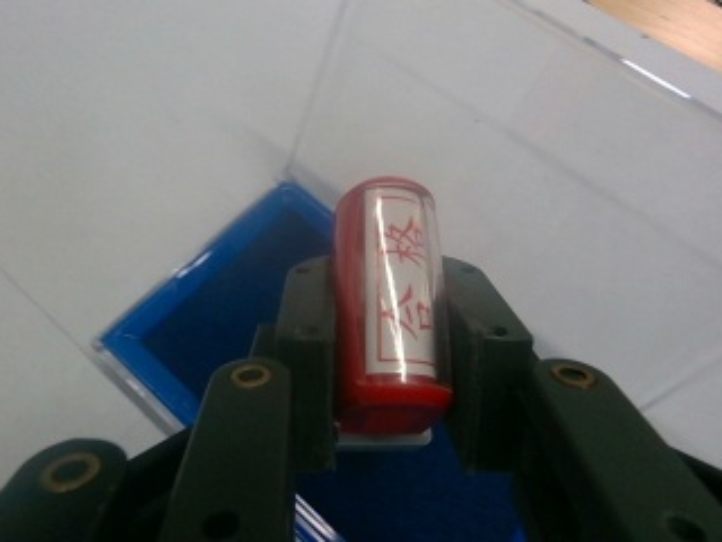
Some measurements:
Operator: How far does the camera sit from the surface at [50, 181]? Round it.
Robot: 18 cm
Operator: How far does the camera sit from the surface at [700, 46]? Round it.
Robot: 29 cm
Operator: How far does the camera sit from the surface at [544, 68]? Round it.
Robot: 24 cm
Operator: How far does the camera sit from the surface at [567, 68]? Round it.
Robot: 25 cm
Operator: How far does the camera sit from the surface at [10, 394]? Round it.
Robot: 15 cm
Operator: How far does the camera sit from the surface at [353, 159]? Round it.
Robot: 20 cm
